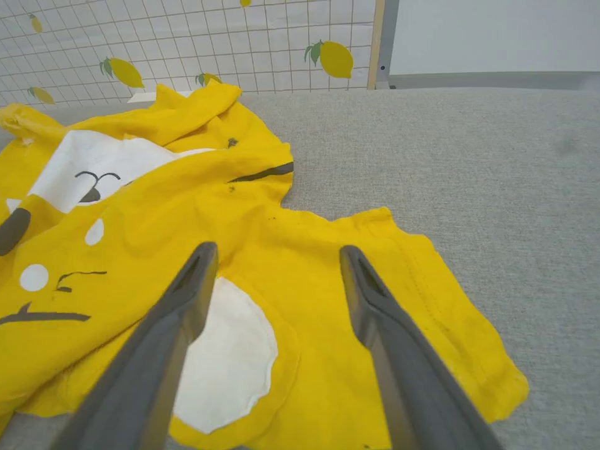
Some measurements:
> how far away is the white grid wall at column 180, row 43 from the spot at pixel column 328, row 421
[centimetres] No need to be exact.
88
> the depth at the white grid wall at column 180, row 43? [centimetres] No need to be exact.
75
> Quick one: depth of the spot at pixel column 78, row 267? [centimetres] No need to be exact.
17
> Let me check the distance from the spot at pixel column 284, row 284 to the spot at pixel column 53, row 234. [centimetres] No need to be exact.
15
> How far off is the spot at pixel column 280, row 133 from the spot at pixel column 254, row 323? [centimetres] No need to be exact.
19
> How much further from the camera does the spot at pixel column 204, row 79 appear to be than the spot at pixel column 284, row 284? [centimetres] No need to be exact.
66
